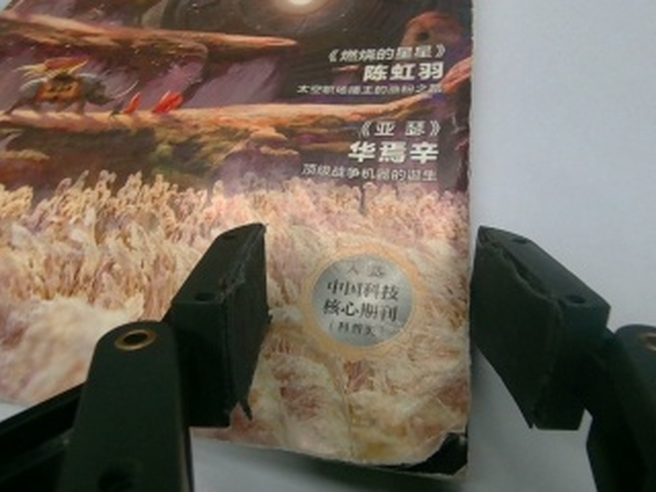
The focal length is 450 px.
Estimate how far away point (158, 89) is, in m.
0.138
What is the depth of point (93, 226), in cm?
10.7
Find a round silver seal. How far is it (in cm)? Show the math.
Location: (361, 290)
Edge pixels: (312, 300), (413, 300)
Size in the image = 413 − 312 = 101 px
Actual size ≈ 2.1 cm
Distance = focal length × actual size / size in the image = 450 × 2.1 / 101 = 9.4 cm
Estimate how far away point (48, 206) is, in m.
0.111
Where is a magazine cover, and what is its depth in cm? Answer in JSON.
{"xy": [134, 126], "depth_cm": 12.9}
